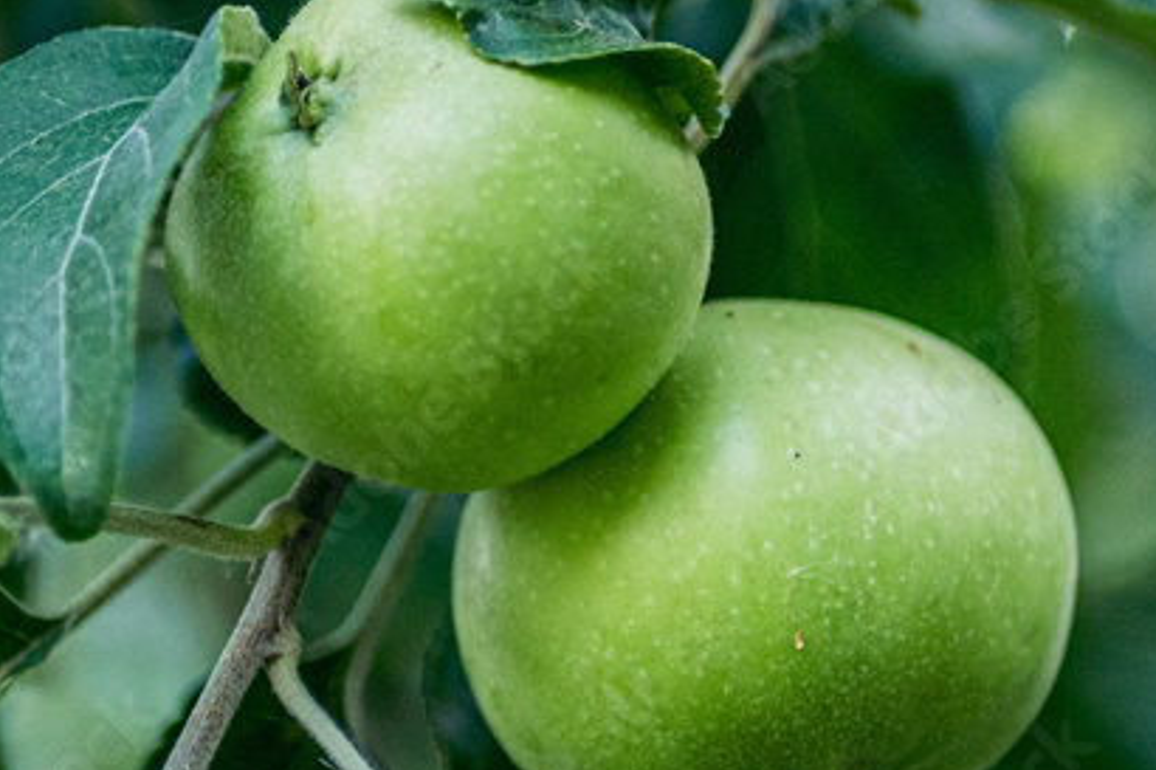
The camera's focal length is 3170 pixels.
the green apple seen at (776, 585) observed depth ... 31.4 centimeters
